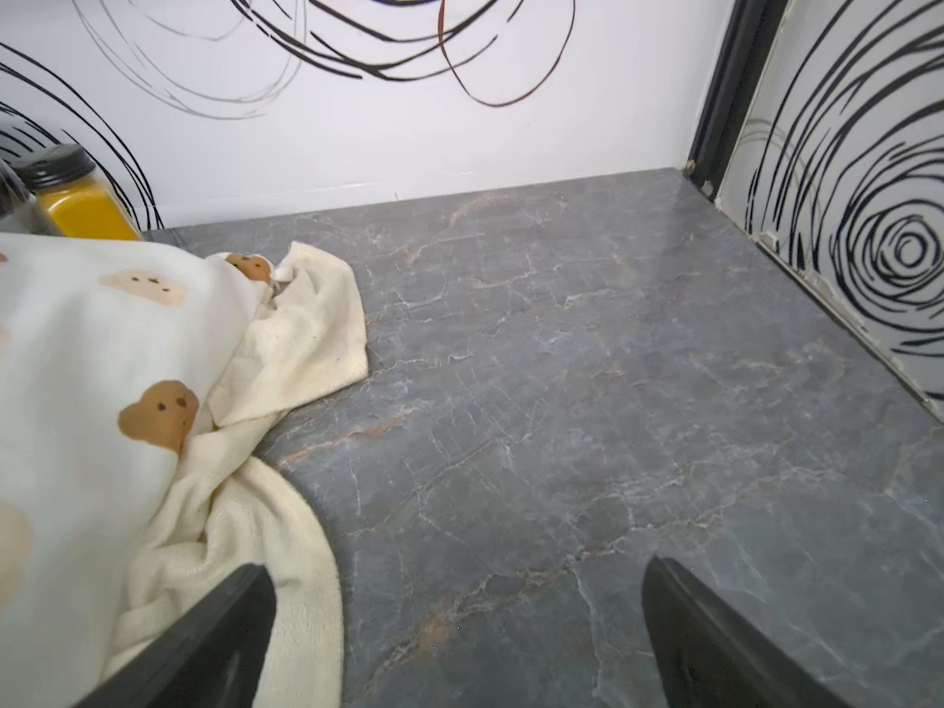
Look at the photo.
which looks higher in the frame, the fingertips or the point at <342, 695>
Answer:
The fingertips.
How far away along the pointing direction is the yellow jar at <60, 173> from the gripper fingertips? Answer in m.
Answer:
Approx. 0.240 meters.
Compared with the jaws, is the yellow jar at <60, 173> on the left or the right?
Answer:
Left.
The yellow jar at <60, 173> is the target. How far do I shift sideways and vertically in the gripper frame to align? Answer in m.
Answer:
Left by 0.284 meters, up by 0.069 meters.
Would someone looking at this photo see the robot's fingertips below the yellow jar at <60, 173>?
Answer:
Yes.
